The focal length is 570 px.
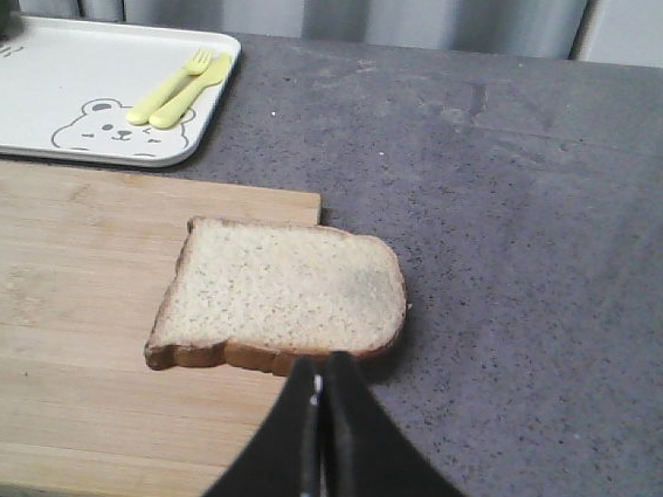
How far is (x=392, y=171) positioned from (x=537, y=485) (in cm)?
27.9

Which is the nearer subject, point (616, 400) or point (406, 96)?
point (616, 400)

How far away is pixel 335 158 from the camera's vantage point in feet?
1.653

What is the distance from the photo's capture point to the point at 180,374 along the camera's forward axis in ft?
0.996

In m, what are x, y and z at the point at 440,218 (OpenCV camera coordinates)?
(0.085, -0.024, 0.446)

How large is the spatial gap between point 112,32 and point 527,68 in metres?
0.483

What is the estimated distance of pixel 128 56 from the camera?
0.624 m

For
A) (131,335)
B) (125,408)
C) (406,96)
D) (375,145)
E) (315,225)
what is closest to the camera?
(125,408)

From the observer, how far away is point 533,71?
2.171 ft

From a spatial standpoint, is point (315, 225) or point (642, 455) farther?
point (315, 225)

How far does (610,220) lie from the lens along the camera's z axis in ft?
1.495

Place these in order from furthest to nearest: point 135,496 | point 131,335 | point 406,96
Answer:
point 406,96
point 131,335
point 135,496

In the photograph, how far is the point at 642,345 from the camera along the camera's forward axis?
1.181 ft

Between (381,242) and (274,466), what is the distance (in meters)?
0.298

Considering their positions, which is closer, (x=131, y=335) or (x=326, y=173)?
(x=131, y=335)

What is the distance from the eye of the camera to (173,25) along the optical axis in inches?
29.72

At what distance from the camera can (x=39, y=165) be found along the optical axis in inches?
17.17

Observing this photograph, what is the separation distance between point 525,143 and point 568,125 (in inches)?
2.50

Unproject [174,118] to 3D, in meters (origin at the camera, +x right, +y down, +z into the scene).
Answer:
(-0.143, -0.119, 0.522)

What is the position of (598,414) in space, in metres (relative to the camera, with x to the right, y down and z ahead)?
(0.147, 0.091, 0.321)

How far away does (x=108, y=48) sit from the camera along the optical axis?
63.7cm

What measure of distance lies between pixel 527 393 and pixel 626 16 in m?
0.517

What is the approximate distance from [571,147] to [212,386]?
0.405 m
